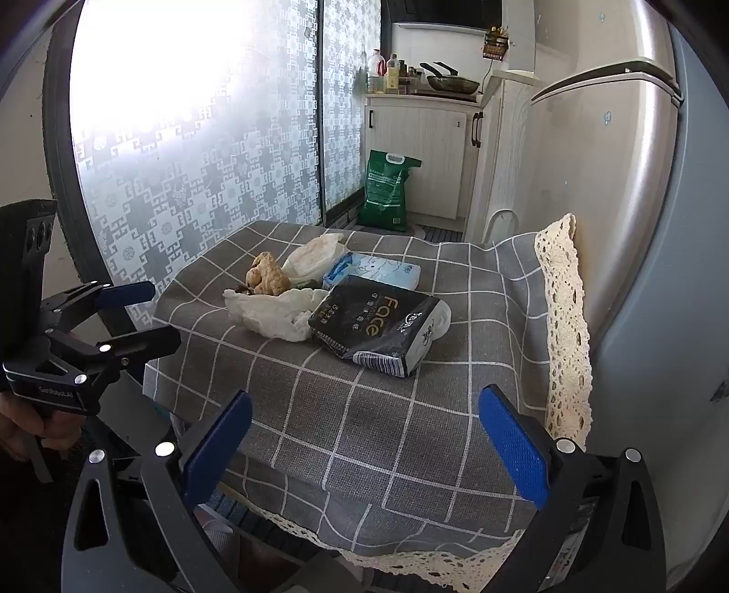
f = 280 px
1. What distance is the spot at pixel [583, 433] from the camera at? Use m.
Looks like 0.141 m.
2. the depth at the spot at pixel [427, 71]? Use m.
Approximately 1.199 m.
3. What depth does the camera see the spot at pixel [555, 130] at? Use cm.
Close to 21.2 cm.
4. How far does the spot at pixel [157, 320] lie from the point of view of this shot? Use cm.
The depth is 19.3 cm.
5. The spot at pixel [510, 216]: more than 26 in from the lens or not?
no
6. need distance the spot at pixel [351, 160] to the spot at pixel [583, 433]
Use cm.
151.3 cm
